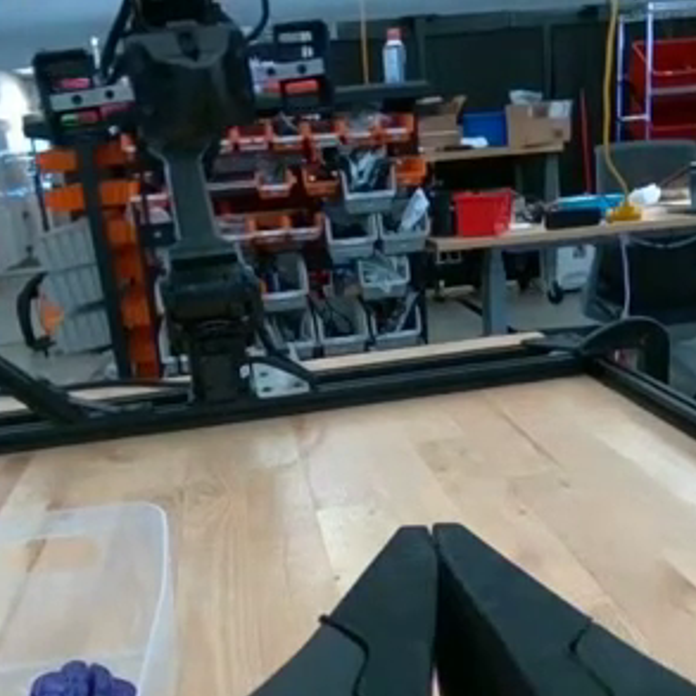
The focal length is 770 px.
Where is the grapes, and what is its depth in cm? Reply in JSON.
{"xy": [81, 692], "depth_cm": 30.0}
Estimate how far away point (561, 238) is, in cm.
234.6
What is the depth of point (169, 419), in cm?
71.4
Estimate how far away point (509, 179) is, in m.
3.72
